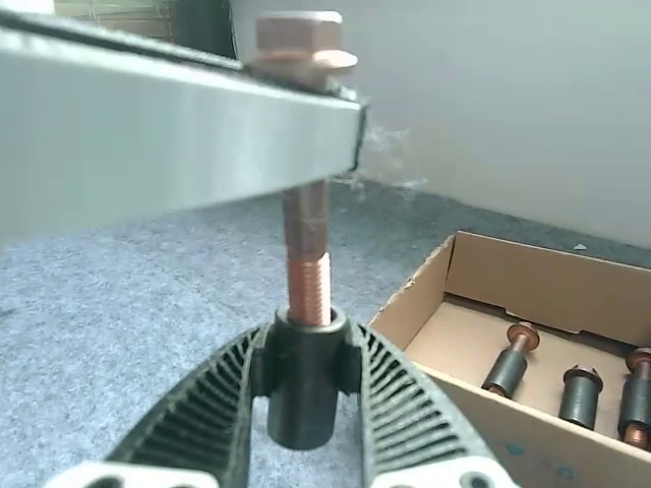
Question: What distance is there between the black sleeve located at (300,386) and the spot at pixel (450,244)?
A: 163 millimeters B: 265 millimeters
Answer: B: 265 millimeters

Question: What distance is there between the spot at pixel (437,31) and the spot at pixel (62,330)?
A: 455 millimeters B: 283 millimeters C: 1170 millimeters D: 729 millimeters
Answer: A: 455 millimeters

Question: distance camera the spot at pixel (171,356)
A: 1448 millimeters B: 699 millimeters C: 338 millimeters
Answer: C: 338 millimeters

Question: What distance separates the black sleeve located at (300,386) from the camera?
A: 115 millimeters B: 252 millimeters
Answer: A: 115 millimeters

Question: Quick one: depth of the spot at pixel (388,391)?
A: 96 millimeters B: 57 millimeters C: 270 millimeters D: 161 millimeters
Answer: A: 96 millimeters

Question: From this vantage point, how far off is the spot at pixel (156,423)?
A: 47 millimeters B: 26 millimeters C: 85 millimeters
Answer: C: 85 millimeters

